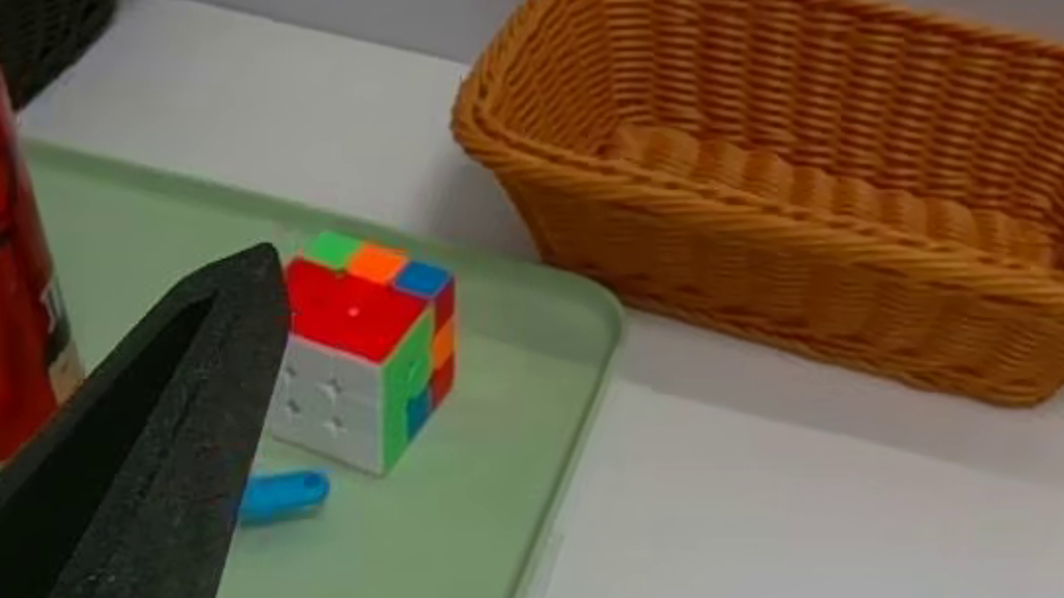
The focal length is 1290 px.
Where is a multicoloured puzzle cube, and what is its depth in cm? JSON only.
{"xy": [366, 383], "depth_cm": 42.9}
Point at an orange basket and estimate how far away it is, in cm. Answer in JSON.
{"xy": [865, 180], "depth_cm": 62.6}
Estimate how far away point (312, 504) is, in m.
0.426
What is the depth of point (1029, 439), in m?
0.519
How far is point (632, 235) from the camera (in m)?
0.506
